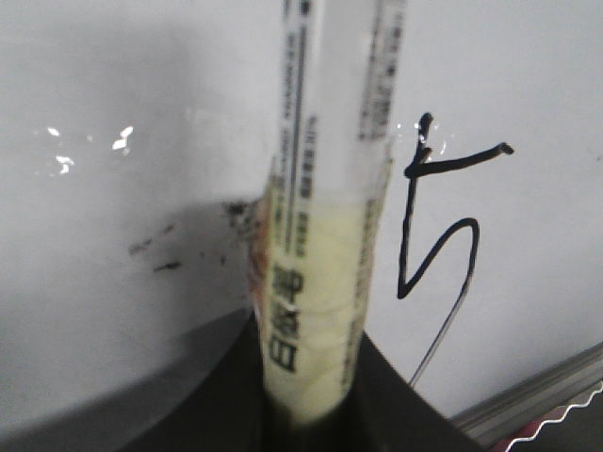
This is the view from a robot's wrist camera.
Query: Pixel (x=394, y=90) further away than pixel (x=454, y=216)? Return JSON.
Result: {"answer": false}
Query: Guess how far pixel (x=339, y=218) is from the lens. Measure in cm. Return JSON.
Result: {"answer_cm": 6.4}
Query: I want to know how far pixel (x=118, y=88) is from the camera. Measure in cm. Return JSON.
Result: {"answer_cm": 8.7}
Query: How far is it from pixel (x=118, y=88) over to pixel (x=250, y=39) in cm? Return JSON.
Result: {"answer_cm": 2.9}
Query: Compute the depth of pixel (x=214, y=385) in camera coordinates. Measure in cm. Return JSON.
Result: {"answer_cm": 7.7}
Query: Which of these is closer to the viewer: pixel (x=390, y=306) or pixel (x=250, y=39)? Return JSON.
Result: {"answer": "pixel (x=250, y=39)"}
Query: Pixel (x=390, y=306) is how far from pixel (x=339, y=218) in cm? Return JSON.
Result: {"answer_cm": 8.8}
